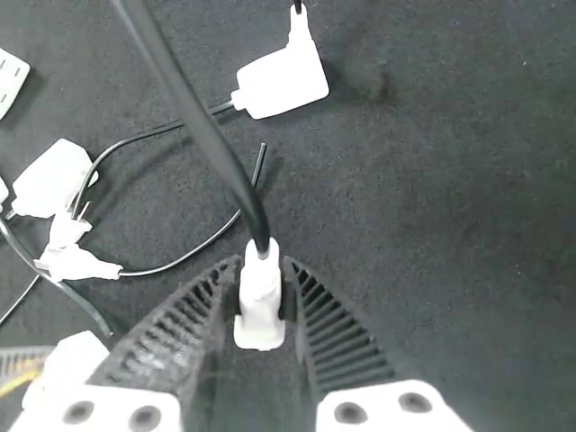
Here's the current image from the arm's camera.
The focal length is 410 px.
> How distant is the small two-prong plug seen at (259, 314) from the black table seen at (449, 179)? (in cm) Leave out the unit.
13.7
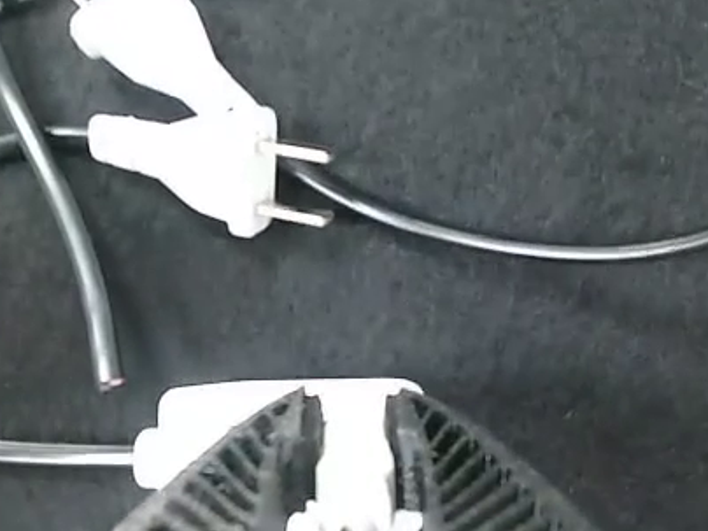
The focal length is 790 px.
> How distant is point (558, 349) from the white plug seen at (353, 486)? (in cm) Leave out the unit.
5.8
